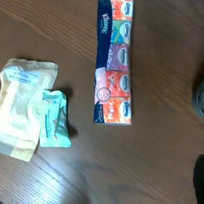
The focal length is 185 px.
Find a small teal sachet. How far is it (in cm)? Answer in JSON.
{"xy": [54, 118], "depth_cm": 38.2}
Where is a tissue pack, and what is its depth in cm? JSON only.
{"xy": [113, 62], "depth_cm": 36.8}
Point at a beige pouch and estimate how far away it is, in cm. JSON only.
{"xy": [11, 110], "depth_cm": 39.5}
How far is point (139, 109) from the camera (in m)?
0.416
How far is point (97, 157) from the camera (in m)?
0.411
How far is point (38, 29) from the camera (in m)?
0.456
